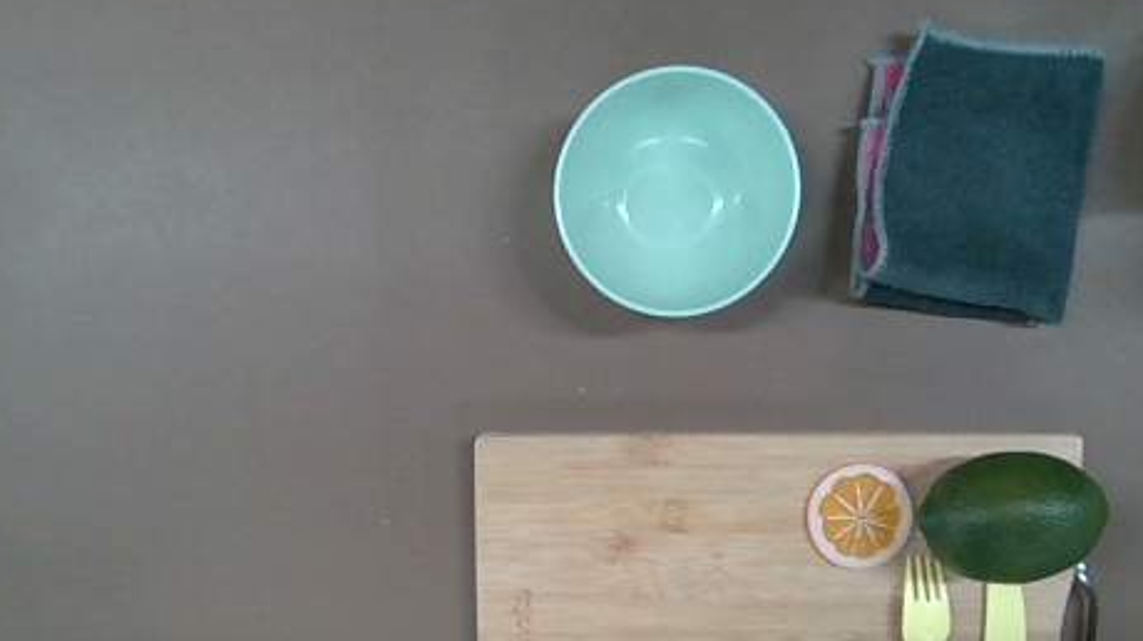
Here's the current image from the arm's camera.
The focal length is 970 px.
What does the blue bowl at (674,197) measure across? 12.1 cm
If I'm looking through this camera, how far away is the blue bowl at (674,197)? 51.2 cm
